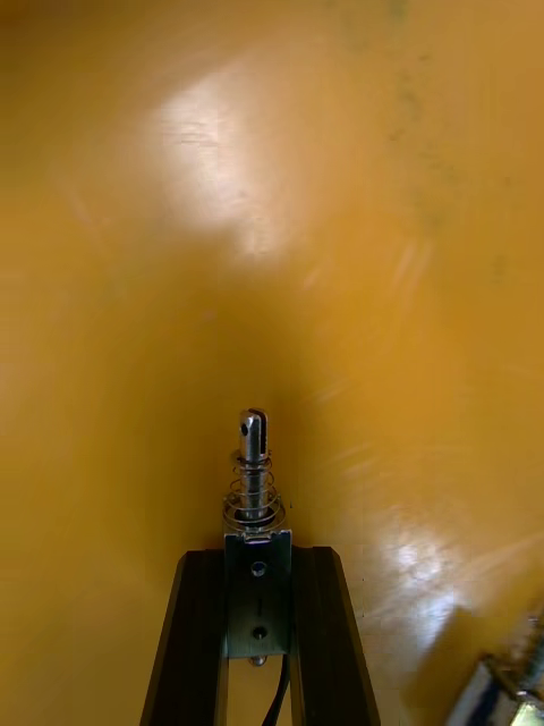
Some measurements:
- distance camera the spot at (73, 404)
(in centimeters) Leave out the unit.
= 9.5
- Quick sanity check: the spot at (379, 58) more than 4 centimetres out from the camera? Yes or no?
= yes
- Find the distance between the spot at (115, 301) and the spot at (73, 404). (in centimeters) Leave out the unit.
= 2.4
